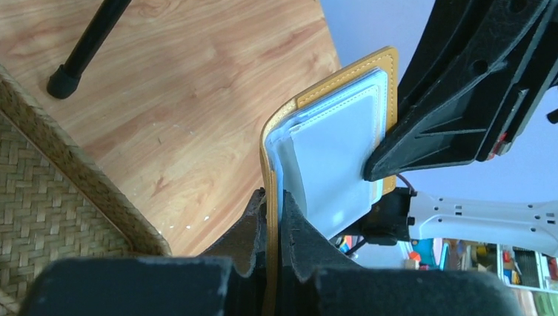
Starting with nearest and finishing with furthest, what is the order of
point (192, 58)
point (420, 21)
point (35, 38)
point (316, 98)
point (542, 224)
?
point (316, 98) → point (35, 38) → point (192, 58) → point (542, 224) → point (420, 21)

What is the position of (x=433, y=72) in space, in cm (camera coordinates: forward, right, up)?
(18.0, 8.7, 4.8)

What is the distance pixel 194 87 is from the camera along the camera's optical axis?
0.370 metres

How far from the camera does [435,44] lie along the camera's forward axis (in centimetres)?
18.0

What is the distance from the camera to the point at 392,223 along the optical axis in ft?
1.606

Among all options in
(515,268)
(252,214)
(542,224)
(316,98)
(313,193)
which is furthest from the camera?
(515,268)

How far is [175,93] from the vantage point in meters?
0.348

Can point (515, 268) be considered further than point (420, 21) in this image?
Yes

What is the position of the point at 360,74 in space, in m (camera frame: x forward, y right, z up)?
(0.144, 0.037, 0.038)

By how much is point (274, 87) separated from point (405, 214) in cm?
28.0

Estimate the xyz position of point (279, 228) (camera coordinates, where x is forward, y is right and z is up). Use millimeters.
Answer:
(97, 0, -21)

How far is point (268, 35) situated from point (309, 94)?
1.292ft

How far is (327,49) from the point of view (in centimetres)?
65.3

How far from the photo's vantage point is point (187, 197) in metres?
0.349

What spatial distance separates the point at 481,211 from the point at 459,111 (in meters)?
0.335

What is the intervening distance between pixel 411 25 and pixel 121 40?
0.544m

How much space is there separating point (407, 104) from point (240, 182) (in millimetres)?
272

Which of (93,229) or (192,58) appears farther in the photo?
(192,58)

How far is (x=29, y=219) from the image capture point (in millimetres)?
234

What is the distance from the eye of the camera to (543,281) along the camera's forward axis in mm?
3383

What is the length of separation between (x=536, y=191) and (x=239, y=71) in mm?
666

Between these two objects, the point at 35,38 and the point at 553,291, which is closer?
the point at 35,38

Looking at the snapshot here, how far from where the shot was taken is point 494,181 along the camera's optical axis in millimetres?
708
